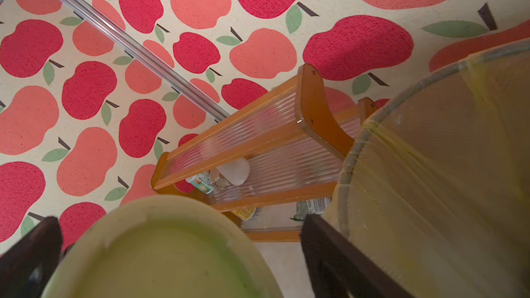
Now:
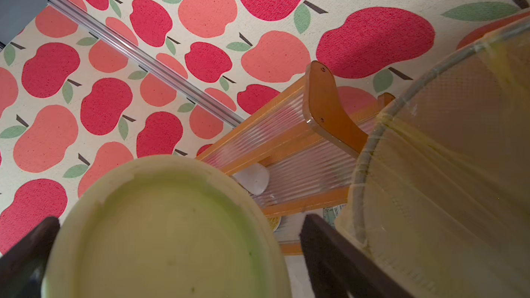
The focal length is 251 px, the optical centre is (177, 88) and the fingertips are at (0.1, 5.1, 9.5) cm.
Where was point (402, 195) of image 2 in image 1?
[381, 195]
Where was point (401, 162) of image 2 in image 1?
[382, 165]
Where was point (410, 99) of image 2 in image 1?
[396, 108]
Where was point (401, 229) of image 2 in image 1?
[378, 226]
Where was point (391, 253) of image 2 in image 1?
[370, 248]
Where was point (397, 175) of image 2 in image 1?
[378, 177]
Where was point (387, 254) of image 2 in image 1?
[366, 249]
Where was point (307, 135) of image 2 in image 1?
[296, 134]
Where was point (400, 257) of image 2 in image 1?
[377, 252]
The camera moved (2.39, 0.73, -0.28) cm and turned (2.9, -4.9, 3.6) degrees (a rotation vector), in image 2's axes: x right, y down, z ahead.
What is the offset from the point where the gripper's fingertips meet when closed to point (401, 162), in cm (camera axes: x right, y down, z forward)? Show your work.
Match in image 1: (382, 165)
Lens distortion: small
Corrected for the turn = (382, 165) rotated by (-2.9, 4.9, -3.6) degrees = (430, 171)
Parallax in x = 430 - 401 = 29 px
Pixels from centre = 430 - 177 = 253 px
Depth = (focal length · move right - pixels from centre · move ahead) / parallax = (251 · 2.39 - 253 · (-0.28)) / 29 = (599.89 - (-70.84)) / 29 = 670.73 / 29 = 23.1 cm
Right of the camera ≈ 20.6 cm
Down from the camera ≈ 6.4 cm
From the fingertips = (right, down, depth) - fingertips = (20.6, 6.4, 23.1) - (0.1, 5.1, 9.5) = (20.5, 1.3, 13.6) cm
Is that point where the fingertips would close? no
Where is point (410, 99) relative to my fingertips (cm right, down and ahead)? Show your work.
Match in image 1: (396, 108)
Lens distortion: small
Corrected for the turn = (396, 108) rotated by (-2.9, 4.9, -3.6) degrees = (439, 107)
Parallax in x = 439 - 410 = 29 px
Pixels from centre = 439 - 177 = 262 px
Depth = (focal length · move right - pixels from centre · move ahead) / parallax = (251 · 2.39 - 262 · (-0.28)) / 29 = (599.89 - (-73.36)) / 29 = 673.25 / 29 = 23.2 cm
Right of the camera = (x - centre x) · depth / focal length = (410 - 177) · 23.2 / 251 = 21.5 cm
Down from the camera = (y - centre y) · depth / focal length = (99 - 88) · 23.2 / 251 = 1.0 cm
From the fingertips = (right, down, depth) - fingertips = (21.5, 1.0, 23.2) - (0.1, 5.1, 9.5) = (21.4, -4.1, 13.7) cm
Is that point where the fingertips would close? no
